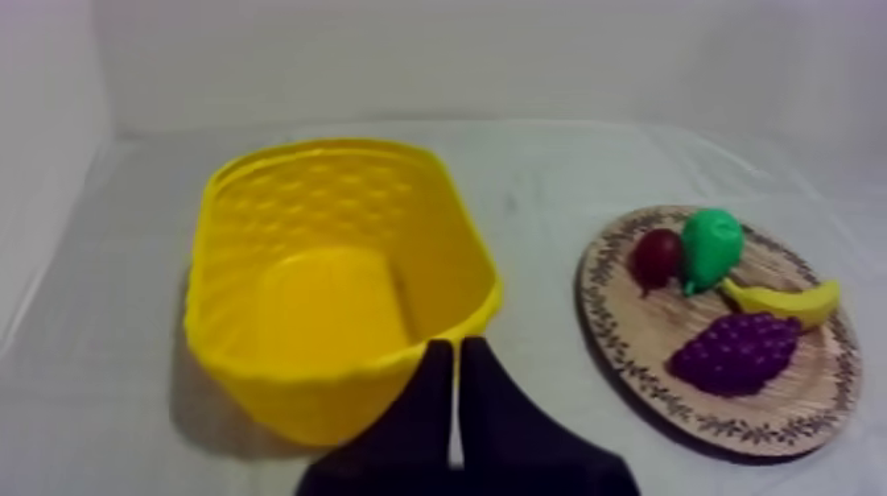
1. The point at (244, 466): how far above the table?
It's 0.0 centimeters up.
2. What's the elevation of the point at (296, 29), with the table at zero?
It's 13.2 centimeters up.
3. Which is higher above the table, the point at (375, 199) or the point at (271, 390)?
The point at (271, 390) is higher.
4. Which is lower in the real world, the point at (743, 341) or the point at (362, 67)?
The point at (743, 341) is lower.
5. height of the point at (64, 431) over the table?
It's 0.0 centimeters up.
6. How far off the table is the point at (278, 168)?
Its height is 9.8 centimeters.
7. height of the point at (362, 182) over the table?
It's 7.2 centimeters up.
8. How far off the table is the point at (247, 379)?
It's 10.9 centimeters up.
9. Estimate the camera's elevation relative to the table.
It's 33.1 centimeters up.
